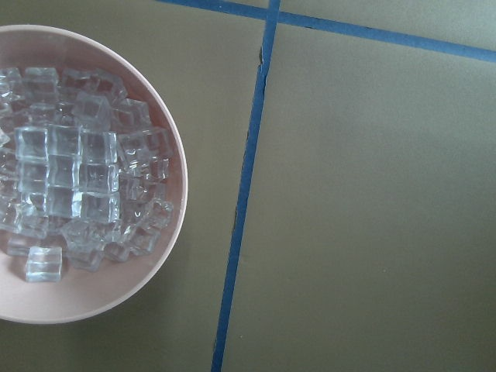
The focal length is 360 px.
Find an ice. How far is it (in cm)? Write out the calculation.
Position in the image: (43, 265)
Edge pixels: (43, 248), (43, 280)
Span in pixels = 280 - 248 = 32 px
Real span ≈ 2.6 cm
Distance = focal length × real span / span in pixels = 360 × 2.6 / 32 = 29.2 cm
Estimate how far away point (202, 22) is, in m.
0.323
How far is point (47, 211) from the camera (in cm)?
28.4
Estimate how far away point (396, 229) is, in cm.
35.4
